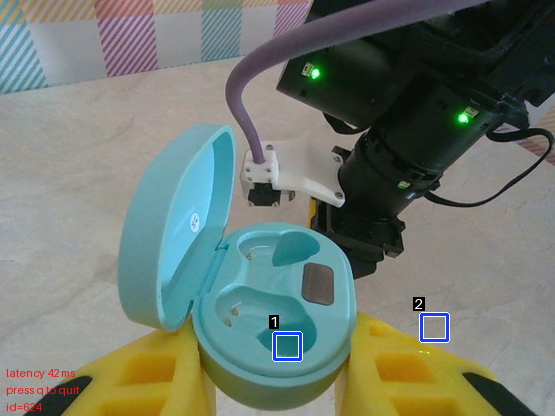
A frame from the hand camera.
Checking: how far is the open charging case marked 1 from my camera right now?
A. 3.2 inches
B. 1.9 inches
A
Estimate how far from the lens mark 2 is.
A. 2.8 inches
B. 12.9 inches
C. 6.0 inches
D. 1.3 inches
B
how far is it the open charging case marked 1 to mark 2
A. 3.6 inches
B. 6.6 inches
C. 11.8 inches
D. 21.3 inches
C
